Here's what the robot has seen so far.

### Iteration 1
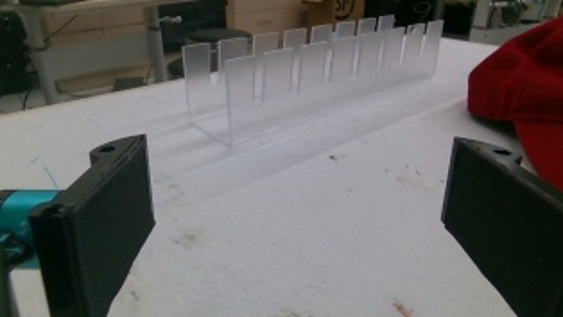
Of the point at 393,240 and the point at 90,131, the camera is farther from the point at 90,131.

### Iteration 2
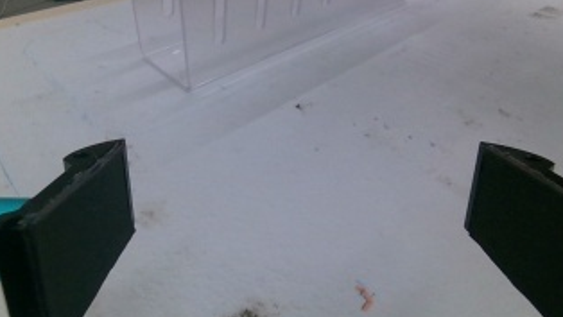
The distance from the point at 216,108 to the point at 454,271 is 0.168 metres.
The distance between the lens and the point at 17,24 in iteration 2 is 0.329 metres.
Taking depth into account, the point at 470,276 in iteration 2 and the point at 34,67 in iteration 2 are 0.314 metres apart.
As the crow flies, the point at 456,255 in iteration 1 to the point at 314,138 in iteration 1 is 0.147 metres.
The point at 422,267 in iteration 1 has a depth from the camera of 0.189 metres.
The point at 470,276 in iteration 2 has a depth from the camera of 0.180 metres.
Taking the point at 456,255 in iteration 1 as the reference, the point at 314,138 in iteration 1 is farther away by 0.119 metres.
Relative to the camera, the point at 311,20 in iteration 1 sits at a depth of 2.786 metres.
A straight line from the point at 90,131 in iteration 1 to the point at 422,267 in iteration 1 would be 0.280 metres long.
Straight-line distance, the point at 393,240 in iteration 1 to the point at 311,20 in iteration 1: 2.788 metres.
